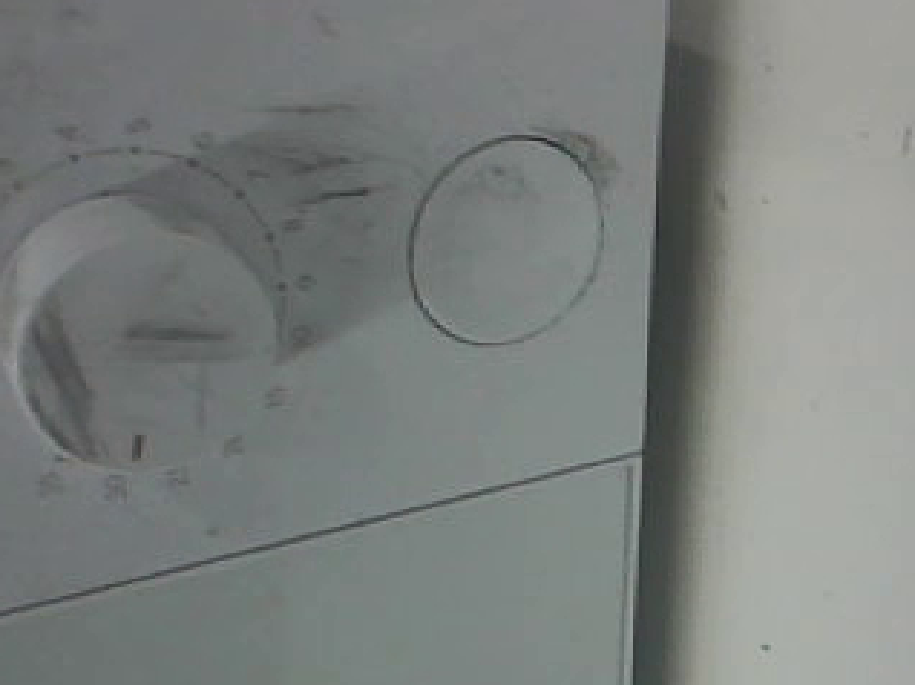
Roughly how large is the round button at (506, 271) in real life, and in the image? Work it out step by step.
Actual size ≈ 3.4 cm
Edge pixels: (506, 139), (506, 343)
Size in the image = 343 - 139 = 204 px
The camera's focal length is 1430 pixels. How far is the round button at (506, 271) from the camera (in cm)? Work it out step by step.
Depth = focal length · actual size / size in the image = 1430 · 3.4 / 204 = 23.8 cm
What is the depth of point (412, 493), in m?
0.250
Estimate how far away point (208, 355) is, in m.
0.203
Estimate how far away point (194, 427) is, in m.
0.207
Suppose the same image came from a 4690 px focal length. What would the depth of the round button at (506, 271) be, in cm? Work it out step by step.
Depth = focal length · actual size / size in the image = 4690 · 3.4 / 204 = 78.2 cm
